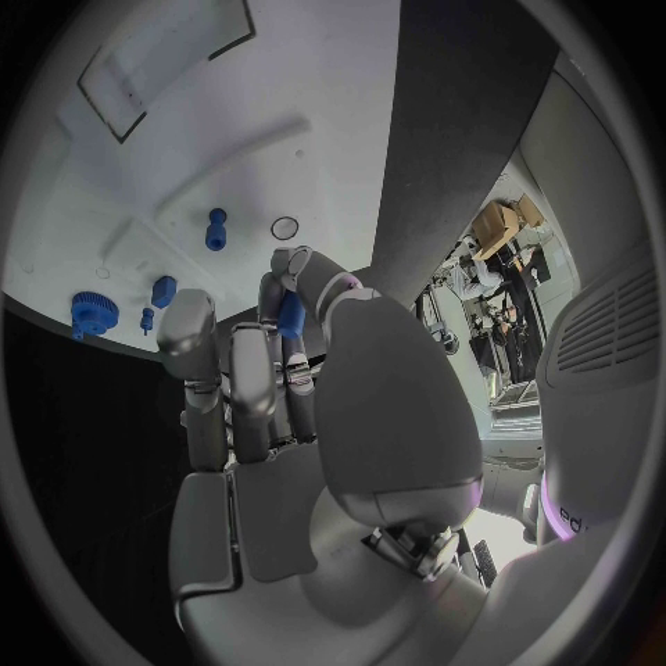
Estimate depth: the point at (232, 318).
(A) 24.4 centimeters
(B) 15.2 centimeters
(A) 24.4 centimeters
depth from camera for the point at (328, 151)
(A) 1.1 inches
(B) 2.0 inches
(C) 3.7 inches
(C) 3.7 inches
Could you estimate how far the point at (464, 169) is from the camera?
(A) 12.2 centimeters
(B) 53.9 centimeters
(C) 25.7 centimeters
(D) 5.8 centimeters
(A) 12.2 centimeters
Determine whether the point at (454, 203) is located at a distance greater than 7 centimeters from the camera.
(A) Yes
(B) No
(A) Yes
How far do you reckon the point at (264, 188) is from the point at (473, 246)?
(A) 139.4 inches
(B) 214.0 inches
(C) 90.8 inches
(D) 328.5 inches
(C) 90.8 inches
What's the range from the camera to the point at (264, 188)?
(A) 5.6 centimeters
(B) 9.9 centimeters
(B) 9.9 centimeters
